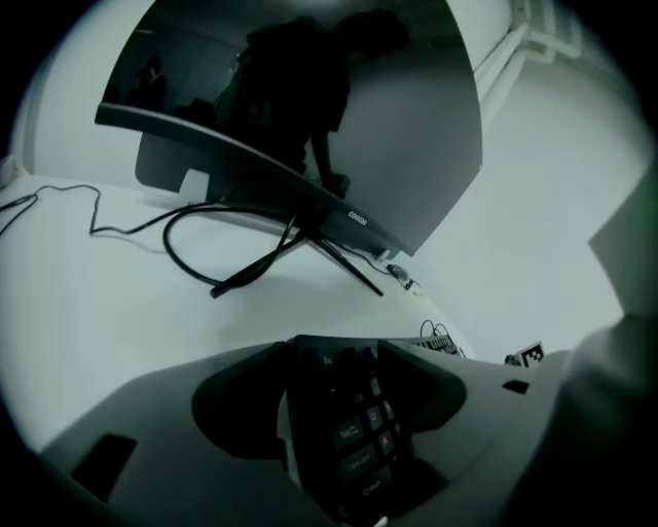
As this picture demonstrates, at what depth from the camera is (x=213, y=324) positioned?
0.350 feet

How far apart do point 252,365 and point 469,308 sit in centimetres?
93.1

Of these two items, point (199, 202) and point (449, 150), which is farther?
point (449, 150)

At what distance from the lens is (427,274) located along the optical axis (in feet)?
2.500

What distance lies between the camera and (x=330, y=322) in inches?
7.72

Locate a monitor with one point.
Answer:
(307, 112)

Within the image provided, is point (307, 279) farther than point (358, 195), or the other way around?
point (307, 279)

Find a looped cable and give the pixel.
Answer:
(189,257)

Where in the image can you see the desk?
[93, 319]

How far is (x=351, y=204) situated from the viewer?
0.680 feet

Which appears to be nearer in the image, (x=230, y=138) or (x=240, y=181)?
(x=230, y=138)

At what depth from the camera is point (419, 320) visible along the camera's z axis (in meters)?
0.401

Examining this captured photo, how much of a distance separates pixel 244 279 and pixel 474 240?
3.113ft

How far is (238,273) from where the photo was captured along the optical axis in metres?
0.152

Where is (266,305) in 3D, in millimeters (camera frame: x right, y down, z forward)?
(-69, 43, 157)

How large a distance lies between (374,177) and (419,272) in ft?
2.451

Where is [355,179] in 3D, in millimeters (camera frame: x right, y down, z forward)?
(30, -109, 182)

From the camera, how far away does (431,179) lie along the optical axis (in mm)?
249

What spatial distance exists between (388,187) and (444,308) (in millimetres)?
774

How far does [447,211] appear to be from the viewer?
377 millimetres
